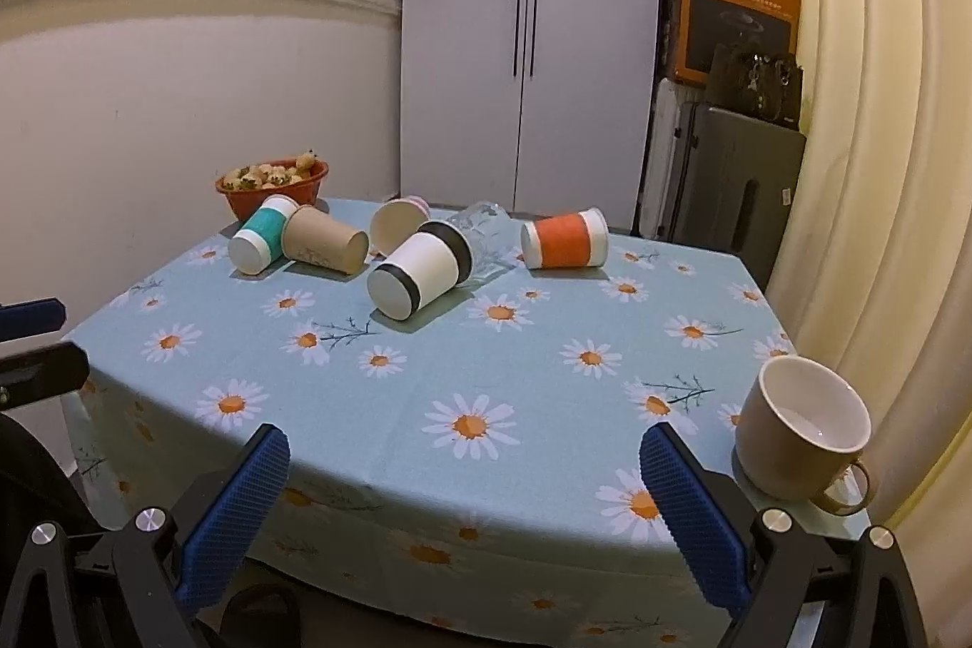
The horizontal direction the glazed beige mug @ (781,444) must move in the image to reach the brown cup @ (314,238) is left.
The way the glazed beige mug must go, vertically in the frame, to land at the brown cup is up.
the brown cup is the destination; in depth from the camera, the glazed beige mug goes farther
